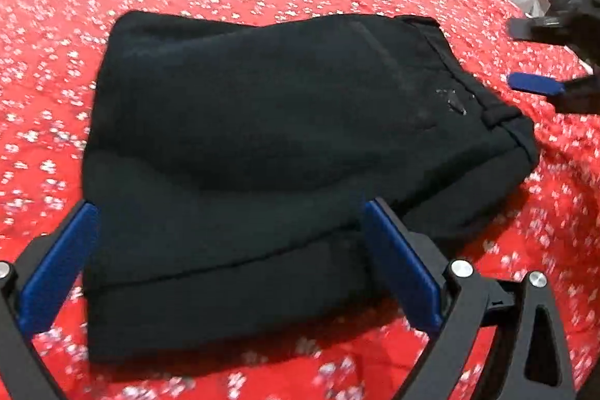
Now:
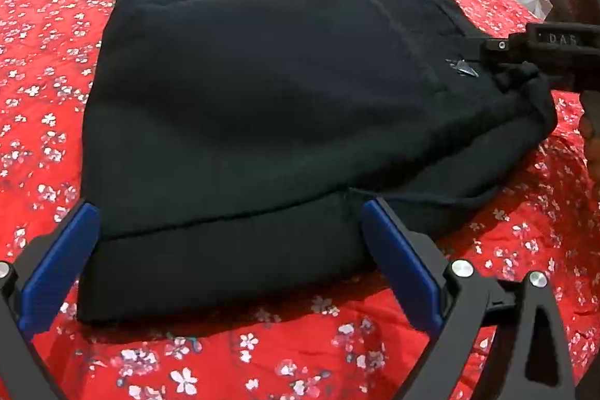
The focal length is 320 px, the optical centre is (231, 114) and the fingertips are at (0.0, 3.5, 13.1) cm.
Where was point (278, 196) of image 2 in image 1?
[268, 243]
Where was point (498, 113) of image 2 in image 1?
[486, 149]
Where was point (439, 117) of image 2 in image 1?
[428, 155]
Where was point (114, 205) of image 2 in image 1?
[111, 256]
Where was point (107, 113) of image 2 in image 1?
[104, 162]
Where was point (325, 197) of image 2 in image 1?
[314, 242]
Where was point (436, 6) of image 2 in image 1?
[426, 41]
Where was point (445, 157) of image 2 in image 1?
[434, 195]
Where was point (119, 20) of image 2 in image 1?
[109, 69]
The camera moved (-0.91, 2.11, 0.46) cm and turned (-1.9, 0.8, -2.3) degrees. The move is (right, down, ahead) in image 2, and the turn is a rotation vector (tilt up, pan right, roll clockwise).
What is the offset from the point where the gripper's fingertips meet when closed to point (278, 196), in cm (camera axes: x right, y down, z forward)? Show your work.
In image 1: (268, 243)
Lens distortion: too large to triangulate
Depth by eye ≈ 12.1 cm
Right of the camera = (x − centre x) × depth / focal length = (278 − 231) × 12.1 / 320 = 1.8 cm
Down from the camera = (y − centre y) × depth / focal length = (196 − 114) × 12.1 / 320 = 3.1 cm
From the fingertips = (right, down, depth) − fingertips = (1.8, 3.1, 12.1) − (0.0, 3.5, 13.1) = (1.8, -0.4, -1.0) cm
Is that point where the fingertips would close? yes
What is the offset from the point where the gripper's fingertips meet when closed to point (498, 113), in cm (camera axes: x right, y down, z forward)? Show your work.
In image 1: (486, 149)
Lens distortion: too large to triangulate
Depth by eye ≈ 14.7 cm
Right of the camera ≈ 16.6 cm
Down from the camera ≈ 0.0 cm
From the fingertips = (right, down, depth) − fingertips = (16.6, 0.0, 14.7) − (0.0, 3.5, 13.1) = (16.6, -3.5, 1.6) cm
Is that point where the fingertips would close? no
